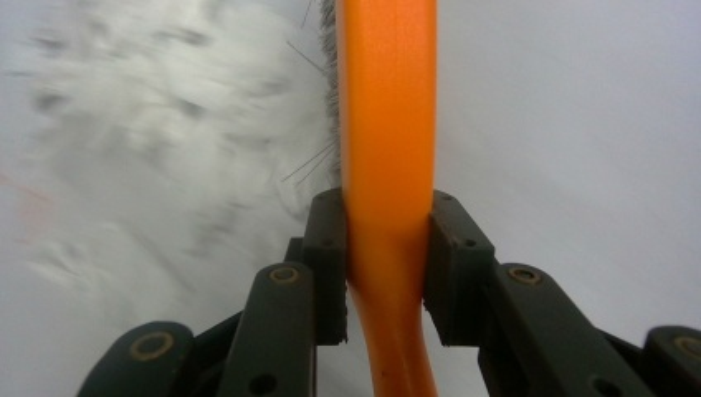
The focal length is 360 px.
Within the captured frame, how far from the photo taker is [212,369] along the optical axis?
6.3 centimetres

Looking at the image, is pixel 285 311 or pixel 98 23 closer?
pixel 285 311

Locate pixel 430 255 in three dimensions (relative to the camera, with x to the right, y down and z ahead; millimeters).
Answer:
(20, 14, 88)

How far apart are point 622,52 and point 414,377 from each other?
17.2 centimetres

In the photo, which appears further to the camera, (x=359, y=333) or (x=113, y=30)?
(x=113, y=30)

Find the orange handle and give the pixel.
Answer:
[389,157]

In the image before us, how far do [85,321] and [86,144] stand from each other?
0.275 ft

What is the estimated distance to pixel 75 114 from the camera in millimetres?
176

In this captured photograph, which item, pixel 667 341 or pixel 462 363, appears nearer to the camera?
pixel 667 341

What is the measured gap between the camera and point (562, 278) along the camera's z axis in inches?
6.06

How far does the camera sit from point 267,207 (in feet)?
0.540

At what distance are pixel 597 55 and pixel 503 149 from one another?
0.063 meters

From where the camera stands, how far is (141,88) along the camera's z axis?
171 mm

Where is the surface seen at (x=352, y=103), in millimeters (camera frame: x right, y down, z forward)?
(1, -22, 83)

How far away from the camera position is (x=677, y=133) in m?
0.158

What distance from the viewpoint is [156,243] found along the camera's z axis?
16.6 centimetres

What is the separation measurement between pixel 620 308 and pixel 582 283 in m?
0.018

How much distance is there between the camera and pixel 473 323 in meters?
0.078
